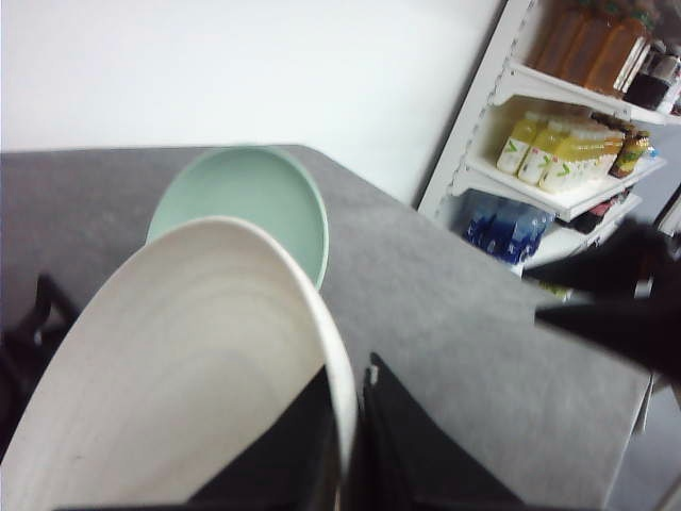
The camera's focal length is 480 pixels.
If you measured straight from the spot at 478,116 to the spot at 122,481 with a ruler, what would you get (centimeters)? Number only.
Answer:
162.0
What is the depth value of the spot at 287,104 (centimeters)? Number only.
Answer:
99.8
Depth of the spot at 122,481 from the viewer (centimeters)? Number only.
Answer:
17.4
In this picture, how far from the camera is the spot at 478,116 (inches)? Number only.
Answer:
63.7
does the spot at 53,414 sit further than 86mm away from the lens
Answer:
Yes.
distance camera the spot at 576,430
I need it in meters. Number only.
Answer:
0.547
